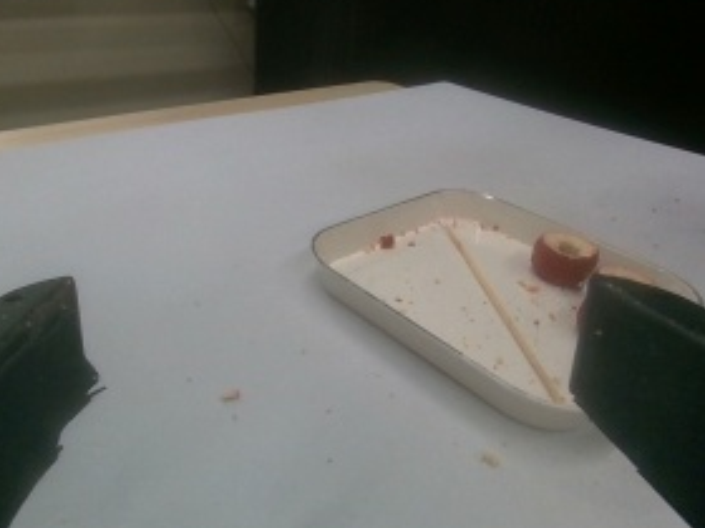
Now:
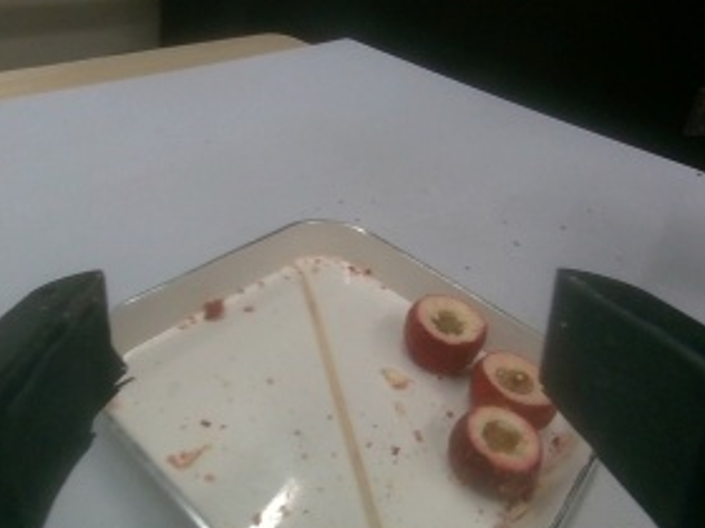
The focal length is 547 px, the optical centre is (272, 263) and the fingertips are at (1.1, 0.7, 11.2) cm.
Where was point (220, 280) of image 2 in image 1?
[387, 225]
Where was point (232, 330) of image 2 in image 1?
[403, 255]
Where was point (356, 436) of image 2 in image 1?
[507, 313]
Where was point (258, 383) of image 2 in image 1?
[429, 282]
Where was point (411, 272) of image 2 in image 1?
[532, 223]
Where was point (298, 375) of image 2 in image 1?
[456, 280]
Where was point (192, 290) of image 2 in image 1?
[370, 228]
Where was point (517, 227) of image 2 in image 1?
[613, 209]
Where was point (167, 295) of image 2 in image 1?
[354, 229]
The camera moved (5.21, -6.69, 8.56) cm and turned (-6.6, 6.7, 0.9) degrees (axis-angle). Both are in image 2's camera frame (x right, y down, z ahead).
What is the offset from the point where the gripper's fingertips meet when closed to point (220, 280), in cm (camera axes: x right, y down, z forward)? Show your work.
Match in image 1: (387, 225)
Lens distortion: small
With the camera's turn undone = (387, 225) rotated by (6.6, -6.7, -0.9) degrees = (322, 161)
Parallax in y = 161 − 280 = -119 px
Pixels from centre = 161 − 263 = -102 px
Depth = (focal length × move down − pixels from centre × move ahead) / parallax = (547 × (-6.69) − (-102) × 8.56) / (-119) = (-3659.43 − (-873.12)) / (-119) = -2786.31 / (-119) = 23.4 cm
Right of the camera = (x − centre x) × depth / focal length = (220 − 272) × 23.4 / 547 = -2.2 cm
Down from the camera = (y − centre y) × depth / focal length = (280 − 263) × 23.4 / 547 = 0.7 cm
Offset = (right, down, depth) − fingertips = (-2.2, 0.7, 23.4) − (1.1, 0.7, 11.2) = (-3.3, 0.0, 12.2) cm
Is that point where the fingertips would close? no
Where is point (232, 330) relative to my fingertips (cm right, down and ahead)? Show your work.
Match in image 1: (403, 255)
Lens distortion: small
With the camera's turn undone = (403, 255) rotated by (6.6, -6.7, -0.9) degrees = (337, 191)
Parallax in y = 191 − 330 = -139 px
Pixels from centre = 191 − 263 = -72 px
Depth = (focal length × move down − pixels from centre × move ahead) / parallax = (547 × (-6.69) − (-72) × 8.56) / (-139) = (-3659.43 − (-616.32)) / (-139) = -3043.11 / (-139) = 21.9 cm
Right of the camera = (x − centre x) × depth / focal length = (232 − 272) × 21.9 / 547 = -1.6 cm
Down from the camera = (y − centre y) × depth / focal length = (330 − 263) × 21.9 / 547 = 2.7 cm
Offset = (right, down, depth) − fingertips = (-1.6, 2.7, 21.9) − (1.1, 0.7, 11.2) = (-2.7, 2.0, 10.7) cm
Is that point where the fingertips would close? no
